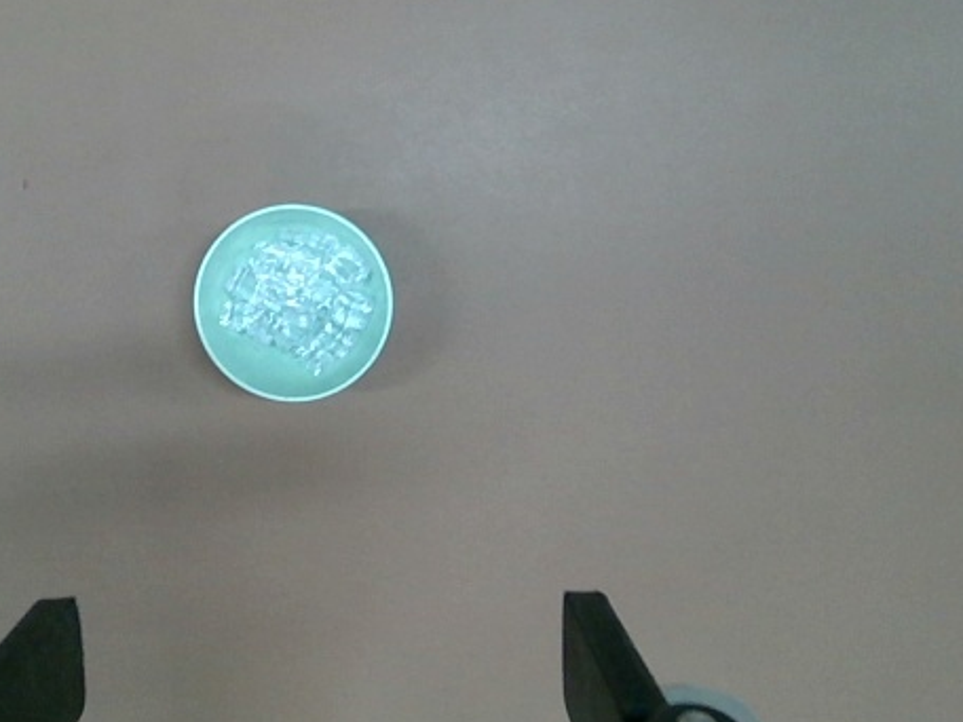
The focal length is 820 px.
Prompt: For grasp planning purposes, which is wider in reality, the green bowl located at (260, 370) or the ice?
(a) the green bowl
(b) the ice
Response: a

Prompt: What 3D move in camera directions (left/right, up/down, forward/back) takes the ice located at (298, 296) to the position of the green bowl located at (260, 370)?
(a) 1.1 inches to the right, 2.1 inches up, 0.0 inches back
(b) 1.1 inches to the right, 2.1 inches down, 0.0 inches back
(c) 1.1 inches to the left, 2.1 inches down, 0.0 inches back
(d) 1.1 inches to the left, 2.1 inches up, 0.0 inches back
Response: c

